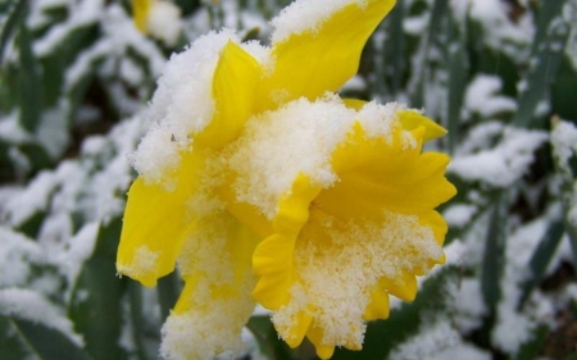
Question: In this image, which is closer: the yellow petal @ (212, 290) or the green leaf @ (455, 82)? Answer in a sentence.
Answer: The yellow petal is in front.

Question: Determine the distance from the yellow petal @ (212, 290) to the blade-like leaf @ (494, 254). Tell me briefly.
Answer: Looks like 10.8 cm.

